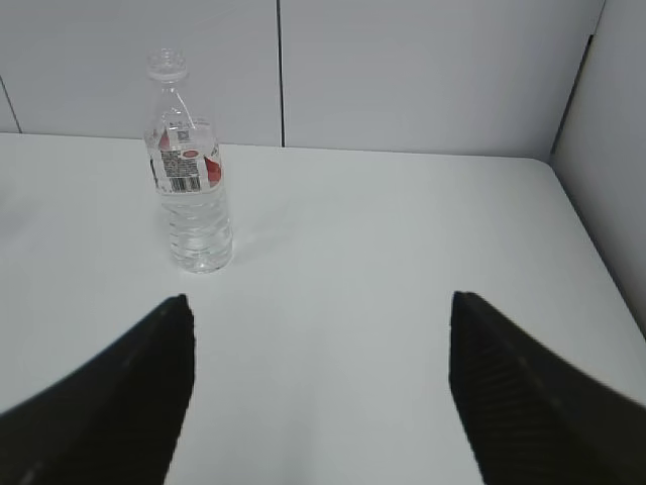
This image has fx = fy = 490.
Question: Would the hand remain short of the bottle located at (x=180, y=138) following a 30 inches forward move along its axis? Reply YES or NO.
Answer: NO

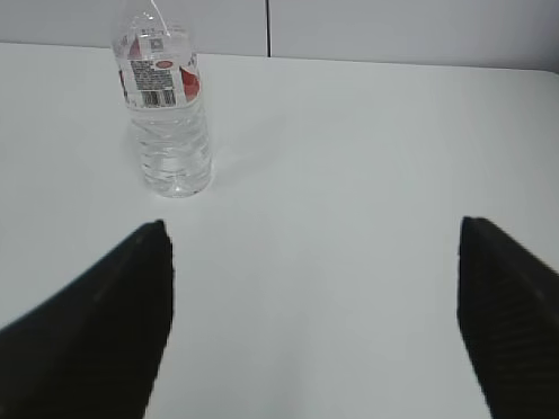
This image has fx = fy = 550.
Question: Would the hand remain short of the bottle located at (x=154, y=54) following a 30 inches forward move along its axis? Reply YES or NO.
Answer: NO

